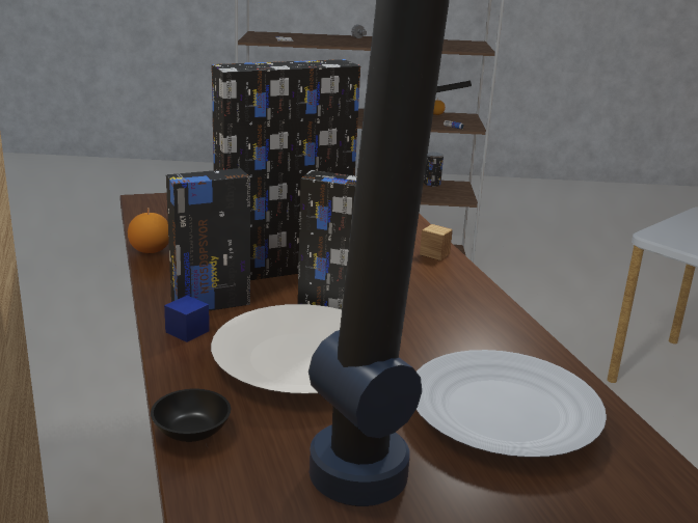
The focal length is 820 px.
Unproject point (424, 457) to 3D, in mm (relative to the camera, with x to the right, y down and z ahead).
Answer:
(76, 198, 827)

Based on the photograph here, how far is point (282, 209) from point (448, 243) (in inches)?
11.45

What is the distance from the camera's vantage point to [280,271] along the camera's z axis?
121.0 cm

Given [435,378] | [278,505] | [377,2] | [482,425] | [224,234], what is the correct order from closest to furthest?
[377,2]
[278,505]
[482,425]
[435,378]
[224,234]

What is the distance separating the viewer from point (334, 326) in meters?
1.051

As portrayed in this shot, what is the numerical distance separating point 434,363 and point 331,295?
0.186 metres

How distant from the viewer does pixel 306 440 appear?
84.2cm

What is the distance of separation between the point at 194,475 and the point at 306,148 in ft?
1.736

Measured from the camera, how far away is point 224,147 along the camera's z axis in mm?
1099

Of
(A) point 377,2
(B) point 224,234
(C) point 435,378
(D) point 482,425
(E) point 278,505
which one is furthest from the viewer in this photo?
(B) point 224,234

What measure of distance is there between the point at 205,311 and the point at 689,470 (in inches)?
22.76

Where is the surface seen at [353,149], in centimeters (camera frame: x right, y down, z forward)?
(0.7, -16.2, 118.4)

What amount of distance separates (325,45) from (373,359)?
7.384ft

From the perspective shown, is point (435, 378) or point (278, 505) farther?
point (435, 378)

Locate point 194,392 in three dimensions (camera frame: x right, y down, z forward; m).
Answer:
(-0.166, 0.141, 0.871)

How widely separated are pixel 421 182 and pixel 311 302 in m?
0.454

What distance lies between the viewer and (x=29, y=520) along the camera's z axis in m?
1.416

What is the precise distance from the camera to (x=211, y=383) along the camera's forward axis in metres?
0.932

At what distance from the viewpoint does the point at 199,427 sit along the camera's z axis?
0.846 meters

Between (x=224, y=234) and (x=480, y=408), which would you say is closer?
(x=480, y=408)

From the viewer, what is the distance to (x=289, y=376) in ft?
3.110

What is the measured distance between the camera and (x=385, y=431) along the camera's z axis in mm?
732
